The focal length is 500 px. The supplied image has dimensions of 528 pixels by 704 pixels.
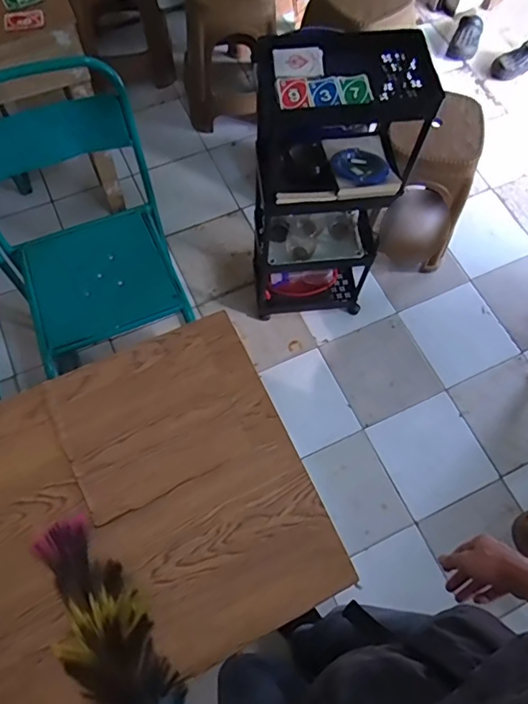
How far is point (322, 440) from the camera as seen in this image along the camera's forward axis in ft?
4.81

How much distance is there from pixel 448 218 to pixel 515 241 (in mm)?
501

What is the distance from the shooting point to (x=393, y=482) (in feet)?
4.75

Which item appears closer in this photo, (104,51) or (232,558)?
(232,558)

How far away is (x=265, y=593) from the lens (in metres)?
0.71

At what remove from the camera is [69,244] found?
3.968 feet

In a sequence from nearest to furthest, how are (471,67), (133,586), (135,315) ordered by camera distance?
(133,586) < (135,315) < (471,67)

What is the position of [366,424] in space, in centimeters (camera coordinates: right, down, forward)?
(30.7, 21.9, 149.8)

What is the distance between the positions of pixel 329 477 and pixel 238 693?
30.75 inches

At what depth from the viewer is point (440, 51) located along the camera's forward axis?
209.0cm

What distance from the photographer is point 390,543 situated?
4.556 ft

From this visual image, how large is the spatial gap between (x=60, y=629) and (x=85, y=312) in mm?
674

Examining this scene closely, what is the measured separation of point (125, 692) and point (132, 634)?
2.50 inches

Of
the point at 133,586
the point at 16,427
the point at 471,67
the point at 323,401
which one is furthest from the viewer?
the point at 471,67

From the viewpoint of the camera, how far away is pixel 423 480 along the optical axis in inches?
57.62

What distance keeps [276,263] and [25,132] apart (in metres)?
0.65

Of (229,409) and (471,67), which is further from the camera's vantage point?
(471,67)

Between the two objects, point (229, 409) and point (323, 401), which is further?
point (323, 401)

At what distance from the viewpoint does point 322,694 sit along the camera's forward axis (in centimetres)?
46.2

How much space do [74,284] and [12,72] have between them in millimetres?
434

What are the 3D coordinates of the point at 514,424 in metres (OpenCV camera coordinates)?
(0.772, 0.225, 1.540)

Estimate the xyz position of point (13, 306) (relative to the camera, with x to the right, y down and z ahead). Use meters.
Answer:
(-0.787, -0.143, 1.566)

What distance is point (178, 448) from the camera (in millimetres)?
778
